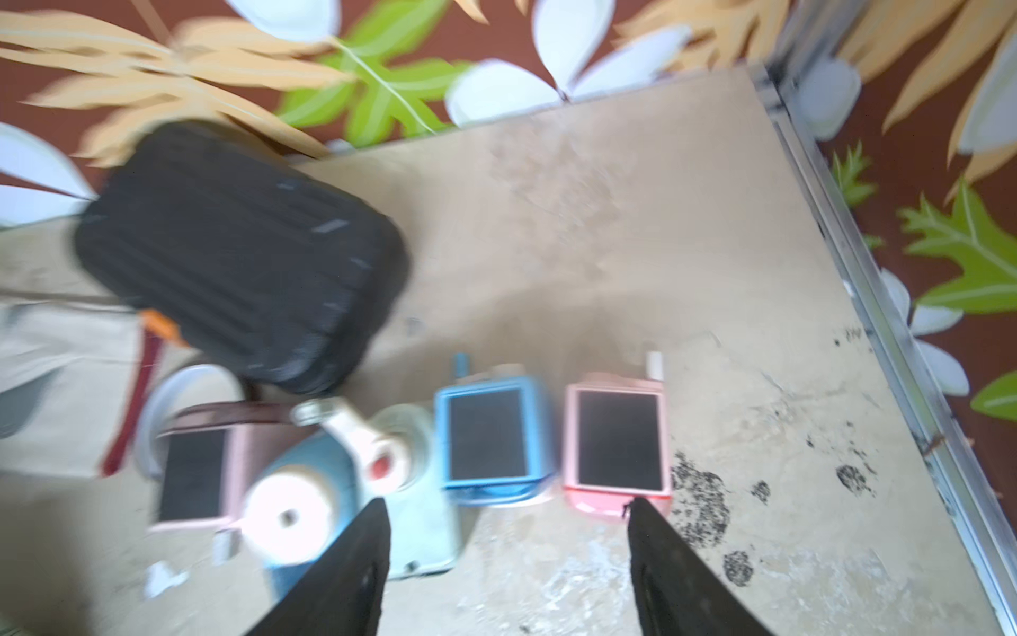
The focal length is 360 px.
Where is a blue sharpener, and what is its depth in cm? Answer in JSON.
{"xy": [496, 440], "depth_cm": 18.3}
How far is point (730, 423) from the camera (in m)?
0.253
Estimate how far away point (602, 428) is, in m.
0.184
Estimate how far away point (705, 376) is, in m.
0.263
